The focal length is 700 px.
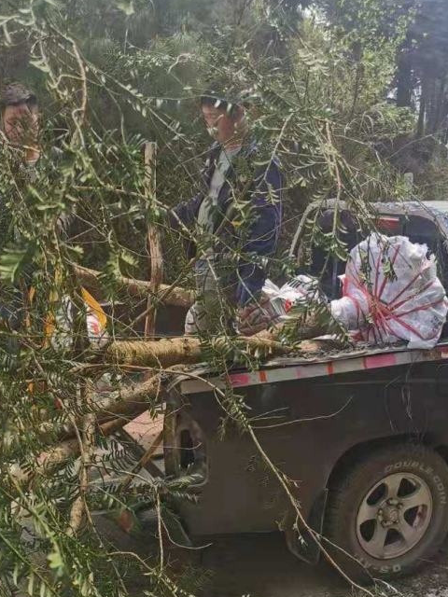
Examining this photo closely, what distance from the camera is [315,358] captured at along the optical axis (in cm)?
327

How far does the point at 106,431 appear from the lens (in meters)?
2.74

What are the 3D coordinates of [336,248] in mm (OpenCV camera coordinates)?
(374, -165, 2402)

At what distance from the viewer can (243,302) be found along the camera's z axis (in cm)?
323

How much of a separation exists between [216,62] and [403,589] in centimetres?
275

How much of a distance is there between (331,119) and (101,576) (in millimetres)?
1908

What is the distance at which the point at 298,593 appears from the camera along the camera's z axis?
11.5ft

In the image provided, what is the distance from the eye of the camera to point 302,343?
3399 mm

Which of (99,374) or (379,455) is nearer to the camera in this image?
(99,374)

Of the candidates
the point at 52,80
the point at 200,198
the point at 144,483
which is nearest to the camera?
the point at 52,80

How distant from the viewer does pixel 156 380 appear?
2.82 meters

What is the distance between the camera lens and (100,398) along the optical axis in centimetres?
252

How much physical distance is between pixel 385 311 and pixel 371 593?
5.23 feet

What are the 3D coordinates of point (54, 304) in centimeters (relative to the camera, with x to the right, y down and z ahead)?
(-43, 2, 174)

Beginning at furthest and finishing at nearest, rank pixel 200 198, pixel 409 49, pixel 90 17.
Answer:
1. pixel 409 49
2. pixel 90 17
3. pixel 200 198

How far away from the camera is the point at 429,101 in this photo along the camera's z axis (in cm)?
2027

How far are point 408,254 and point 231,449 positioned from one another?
1.32 metres

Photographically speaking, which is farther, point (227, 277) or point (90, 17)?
point (90, 17)

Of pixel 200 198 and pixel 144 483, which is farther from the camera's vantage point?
pixel 200 198

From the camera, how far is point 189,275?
8.90 feet

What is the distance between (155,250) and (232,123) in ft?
2.25

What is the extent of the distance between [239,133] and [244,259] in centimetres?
53

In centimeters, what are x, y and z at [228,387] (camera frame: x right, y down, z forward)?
(1, 33, 257)
